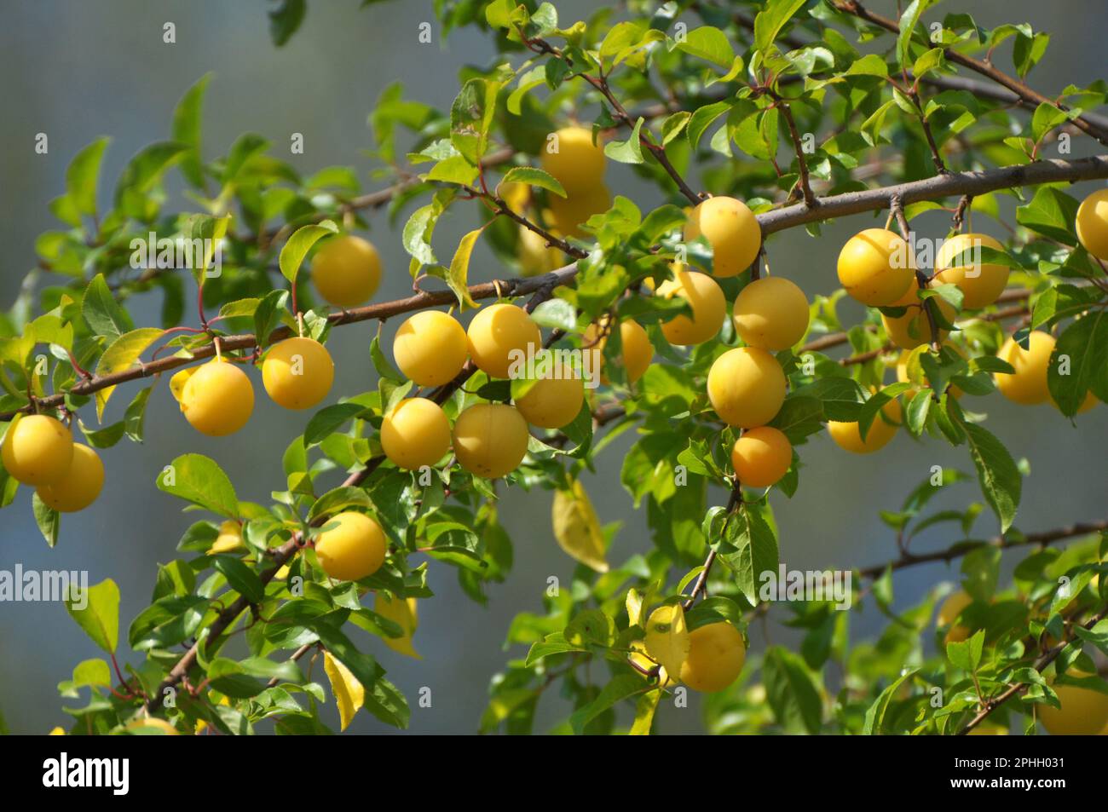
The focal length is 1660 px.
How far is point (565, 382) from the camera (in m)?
0.554
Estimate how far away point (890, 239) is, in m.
0.568
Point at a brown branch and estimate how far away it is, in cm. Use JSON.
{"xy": [712, 549], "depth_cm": 60.3}
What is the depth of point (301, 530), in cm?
57.9
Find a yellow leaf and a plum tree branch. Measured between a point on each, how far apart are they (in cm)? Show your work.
Yellow leaf: pixel (123, 358), depth ≈ 57.7 cm
Plum tree branch: pixel (566, 272), depth ≈ 58.3 cm
Gap in the image plane ≈ 15.7 cm
Depth gap = 58.3 - 57.7 = 0.6 cm
Distance = √(gap in the image plane² + depth gap²) = √(15.7² + 0.6²) = 15.7 cm
